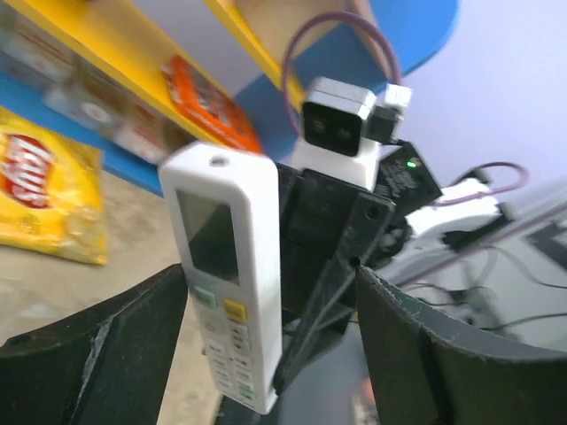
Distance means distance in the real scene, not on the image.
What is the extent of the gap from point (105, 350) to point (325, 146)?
189 millimetres

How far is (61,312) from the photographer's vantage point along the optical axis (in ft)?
1.111

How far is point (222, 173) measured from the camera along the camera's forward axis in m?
0.097

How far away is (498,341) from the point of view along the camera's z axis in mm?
75

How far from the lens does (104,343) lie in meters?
0.078

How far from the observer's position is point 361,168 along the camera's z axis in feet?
0.757

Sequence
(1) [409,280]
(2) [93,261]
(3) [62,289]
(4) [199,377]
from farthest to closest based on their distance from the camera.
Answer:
(1) [409,280] > (4) [199,377] > (2) [93,261] > (3) [62,289]

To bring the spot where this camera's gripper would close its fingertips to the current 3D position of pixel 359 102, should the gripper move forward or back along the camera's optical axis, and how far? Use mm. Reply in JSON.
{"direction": "forward", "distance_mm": 57}

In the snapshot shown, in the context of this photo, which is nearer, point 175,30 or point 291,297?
point 291,297

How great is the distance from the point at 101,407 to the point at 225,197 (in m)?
0.058

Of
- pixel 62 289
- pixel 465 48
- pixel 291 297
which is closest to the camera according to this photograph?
pixel 291 297

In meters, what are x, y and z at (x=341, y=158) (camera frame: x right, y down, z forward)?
(0.036, -0.039, 0.235)

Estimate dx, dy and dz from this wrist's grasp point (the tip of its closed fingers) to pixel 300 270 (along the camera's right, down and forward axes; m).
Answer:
(0.016, 0.014, 0.096)

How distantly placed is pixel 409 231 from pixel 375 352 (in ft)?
0.946

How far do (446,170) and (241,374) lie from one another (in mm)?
775

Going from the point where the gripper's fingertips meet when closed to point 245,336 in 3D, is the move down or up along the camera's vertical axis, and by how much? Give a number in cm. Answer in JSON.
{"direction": "down", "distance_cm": 2.7}

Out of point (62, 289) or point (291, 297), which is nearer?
point (291, 297)

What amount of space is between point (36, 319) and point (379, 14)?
23.76 inches

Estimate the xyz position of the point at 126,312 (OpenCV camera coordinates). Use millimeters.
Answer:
(-43, 26, 90)

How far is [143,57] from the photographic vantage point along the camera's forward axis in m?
0.442

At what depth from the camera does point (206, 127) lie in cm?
48.3

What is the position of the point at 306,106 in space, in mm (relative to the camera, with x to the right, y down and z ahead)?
(11, -66, 211)

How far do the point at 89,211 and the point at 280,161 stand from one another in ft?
0.946

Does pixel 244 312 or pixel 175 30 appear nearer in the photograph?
pixel 244 312

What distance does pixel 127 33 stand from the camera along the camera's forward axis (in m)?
0.437

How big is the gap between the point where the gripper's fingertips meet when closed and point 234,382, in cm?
7.2

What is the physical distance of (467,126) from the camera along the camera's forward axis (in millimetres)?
750
